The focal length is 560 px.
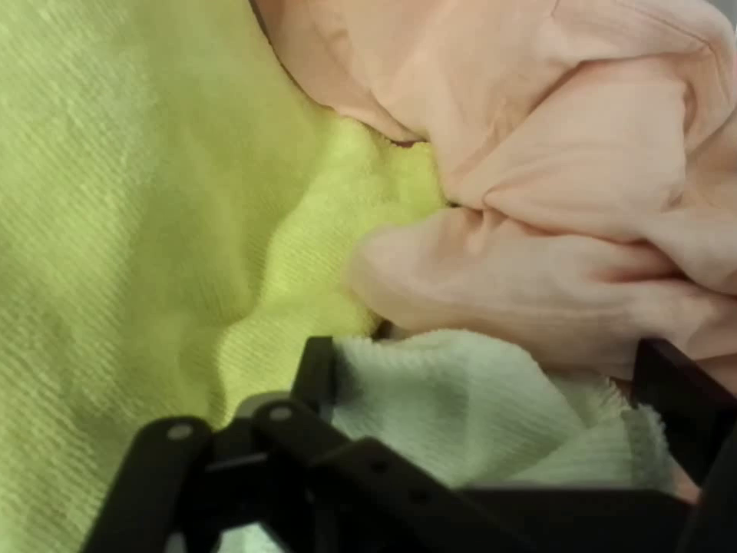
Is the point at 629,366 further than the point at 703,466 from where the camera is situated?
Yes

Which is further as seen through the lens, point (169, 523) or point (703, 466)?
point (703, 466)

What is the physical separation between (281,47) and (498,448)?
170 mm

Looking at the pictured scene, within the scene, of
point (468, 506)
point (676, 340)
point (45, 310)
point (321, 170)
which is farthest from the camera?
point (321, 170)

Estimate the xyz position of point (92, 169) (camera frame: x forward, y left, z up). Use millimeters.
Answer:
(130, 63, 24)

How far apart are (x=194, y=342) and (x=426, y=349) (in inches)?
2.50

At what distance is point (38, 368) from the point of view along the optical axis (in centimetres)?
12.2

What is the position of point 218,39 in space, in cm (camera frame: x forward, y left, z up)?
(17.4, 4.6, 7.3)

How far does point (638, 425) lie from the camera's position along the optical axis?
133 millimetres

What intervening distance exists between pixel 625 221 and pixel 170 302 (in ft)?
0.402

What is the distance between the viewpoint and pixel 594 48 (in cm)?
17.3

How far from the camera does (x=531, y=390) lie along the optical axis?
0.139m

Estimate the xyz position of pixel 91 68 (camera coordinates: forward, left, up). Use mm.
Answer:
(131, 63, 48)

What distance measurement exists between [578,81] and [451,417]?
11.4 centimetres

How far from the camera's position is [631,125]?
172mm

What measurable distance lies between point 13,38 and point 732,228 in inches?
7.07

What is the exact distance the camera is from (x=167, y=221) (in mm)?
145

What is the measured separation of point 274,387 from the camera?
163mm

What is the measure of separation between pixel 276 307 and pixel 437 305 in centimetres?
5.4

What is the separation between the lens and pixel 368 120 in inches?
8.58

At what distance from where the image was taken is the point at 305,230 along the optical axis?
0.617 feet

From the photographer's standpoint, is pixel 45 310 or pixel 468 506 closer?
pixel 468 506

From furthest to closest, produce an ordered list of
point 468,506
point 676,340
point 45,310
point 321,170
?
point 321,170 → point 676,340 → point 45,310 → point 468,506
